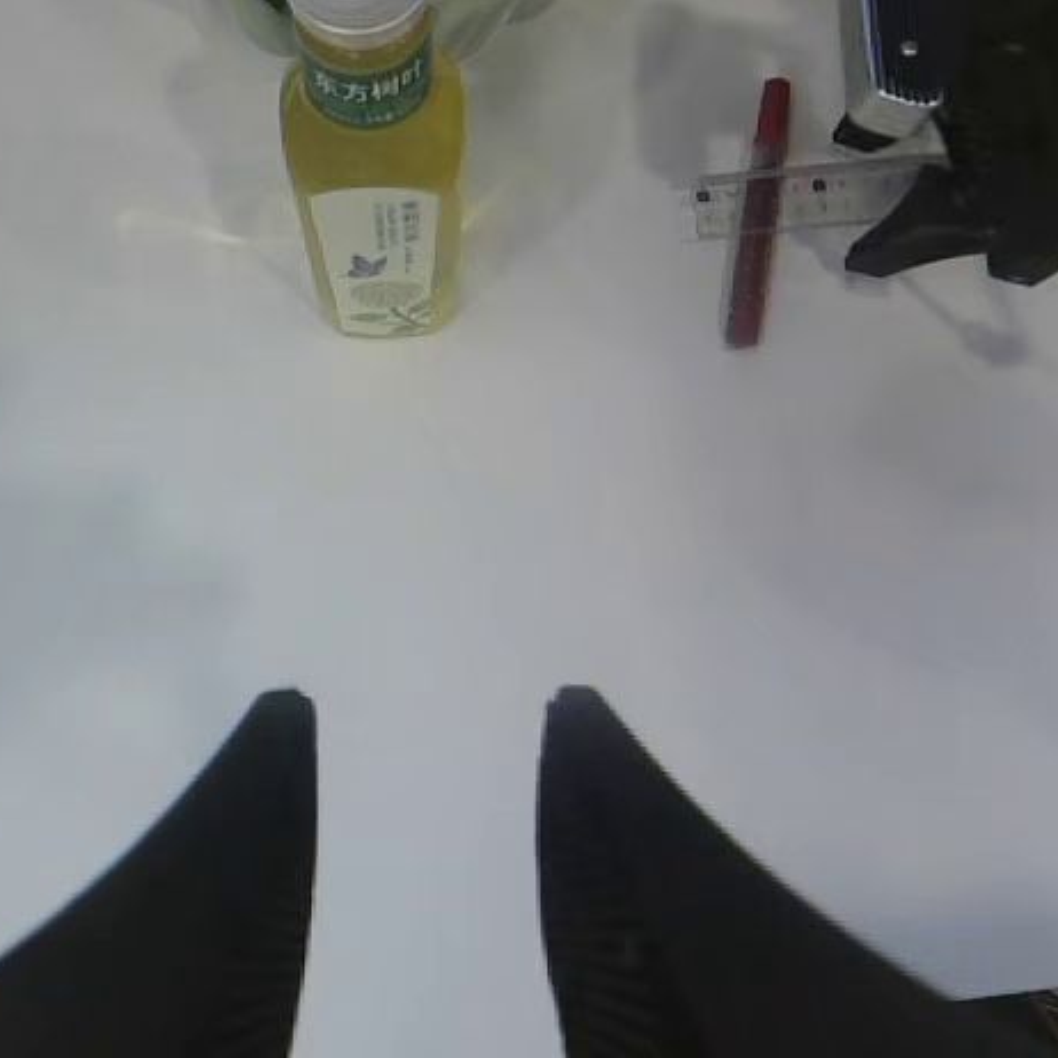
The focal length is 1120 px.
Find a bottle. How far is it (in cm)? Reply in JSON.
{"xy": [372, 95], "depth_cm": 33.7}
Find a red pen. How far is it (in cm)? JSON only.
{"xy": [775, 120], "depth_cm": 50.5}
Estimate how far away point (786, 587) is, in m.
0.45
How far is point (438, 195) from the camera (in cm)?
37.7
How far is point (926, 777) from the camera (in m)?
0.43
